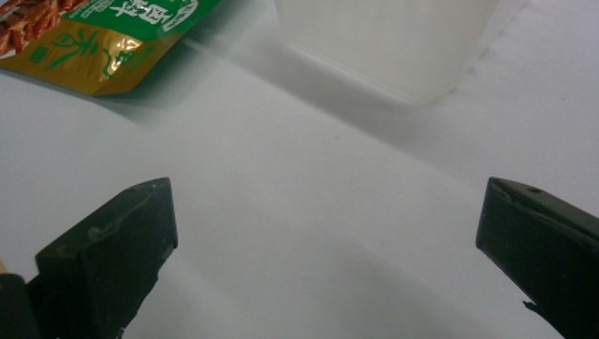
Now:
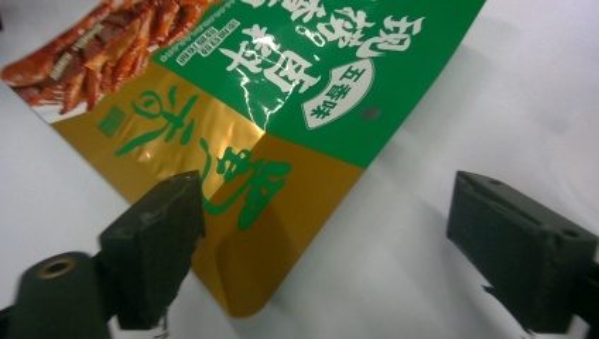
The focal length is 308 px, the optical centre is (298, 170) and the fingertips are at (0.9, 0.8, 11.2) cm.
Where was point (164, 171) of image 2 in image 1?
[81, 70]
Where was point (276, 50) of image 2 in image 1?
[145, 4]
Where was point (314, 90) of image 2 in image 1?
[168, 19]
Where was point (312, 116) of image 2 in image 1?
[167, 27]
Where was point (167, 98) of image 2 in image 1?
[77, 35]
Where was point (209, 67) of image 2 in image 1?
[104, 16]
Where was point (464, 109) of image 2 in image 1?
[251, 22]
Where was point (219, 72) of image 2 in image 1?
[111, 18]
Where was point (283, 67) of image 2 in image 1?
[150, 12]
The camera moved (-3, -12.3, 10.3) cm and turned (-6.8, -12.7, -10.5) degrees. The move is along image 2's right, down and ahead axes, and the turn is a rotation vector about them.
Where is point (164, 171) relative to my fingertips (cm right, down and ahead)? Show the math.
In image 1: (81, 70)
Lens distortion: small
With the camera's turn undone = (81, 70) rotated by (6.8, 12.7, 10.5) degrees = (185, 12)
Parallax in y = 12 - 171 = -159 px
Pixels from centre = 12 - 170 = -158 px
Depth = (focal length × move down - pixels from centre × move ahead) / parallax = (308 × (-12.3) - (-158) × 10.3) / (-159) = (-3788.4 - (-1627.4)) / (-159) = -2161 / (-159) = 13.6 cm
Right of the camera = (x - centre x) × depth / focal length = (164 - 298) × 13.6 / 308 = -5.9 cm
Down from the camera = (y - centre y) × depth / focal length = (171 - 170) × 13.6 / 308 = 0.0 cm
From the fingertips = (right, down, depth) - fingertips = (-5.9, 0.0, 13.6) - (0.9, 0.8, 11.2) = (-6.8, -0.8, 2.4) cm
Is that point where the fingertips would close? no
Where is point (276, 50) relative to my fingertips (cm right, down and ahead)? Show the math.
In image 1: (145, 4)
Lens distortion: small
With the camera's turn undone = (145, 4) rotated by (6.8, 12.7, 10.5) degrees = (249, -52)
Parallax in y = -52 - 50 = -102 px
Pixels from centre = -52 - 170 = -222 px
Depth = (focal length × move down - pixels from centre × move ahead) / parallax = (308 × (-12.3) - (-222) × 10.3) / (-102) = (-3788.4 - (-2286.6)) / (-102) = -1501.8 / (-102) = 14.7 cm
Right of the camera = (x - centre x) × depth / focal length = (276 - 298) × 14.7 / 308 = -1.0 cm
Down from the camera = (y - centre y) × depth / focal length = (50 - 170) × 14.7 / 308 = -5.7 cm
From the fingertips = (right, down, depth) - fingertips = (-1.0, -5.7, 14.7) - (0.9, 0.8, 11.2) = (-1.9, -6.5, 3.5) cm
Is that point where the fingertips would close? no
